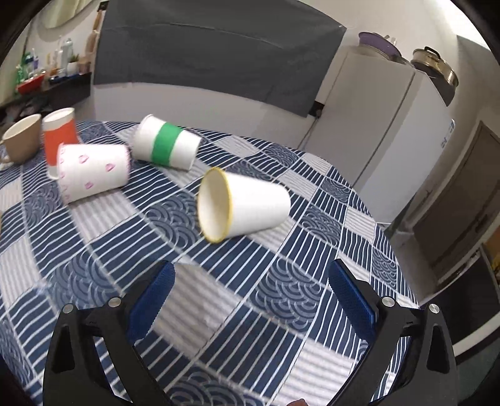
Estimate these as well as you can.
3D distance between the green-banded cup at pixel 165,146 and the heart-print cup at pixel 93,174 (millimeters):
107
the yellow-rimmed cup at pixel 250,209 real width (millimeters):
62
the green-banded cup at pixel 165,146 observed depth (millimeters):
236
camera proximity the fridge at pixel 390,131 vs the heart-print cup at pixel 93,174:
heart-print cup
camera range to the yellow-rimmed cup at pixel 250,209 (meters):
0.183
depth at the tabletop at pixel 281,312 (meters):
0.171
